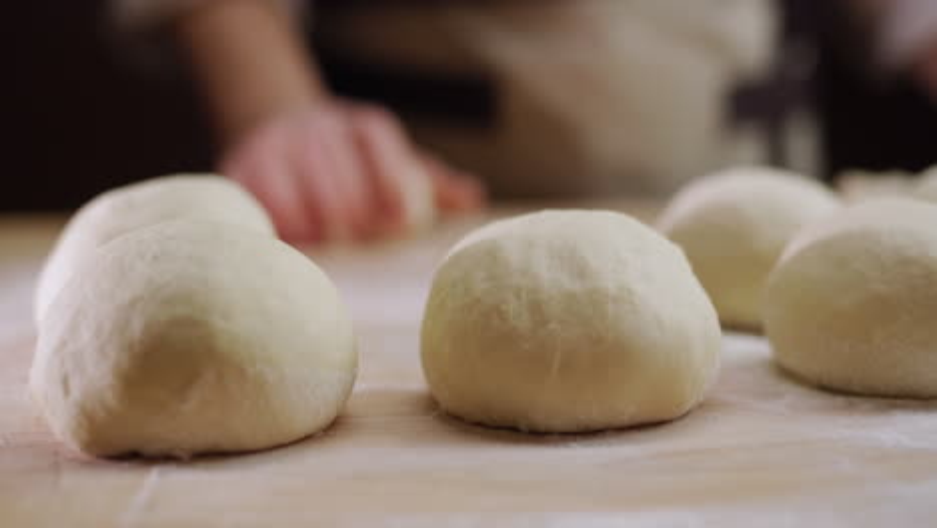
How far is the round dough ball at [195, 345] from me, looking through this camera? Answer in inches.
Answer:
21.7 inches
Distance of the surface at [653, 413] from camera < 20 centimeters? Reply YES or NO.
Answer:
NO
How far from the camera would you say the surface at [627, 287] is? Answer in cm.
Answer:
58.5 centimeters
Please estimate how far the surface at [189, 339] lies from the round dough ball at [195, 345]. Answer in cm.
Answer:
0.3 centimeters
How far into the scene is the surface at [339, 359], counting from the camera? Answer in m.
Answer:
0.584 meters
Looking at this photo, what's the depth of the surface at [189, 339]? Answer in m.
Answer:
0.552 meters
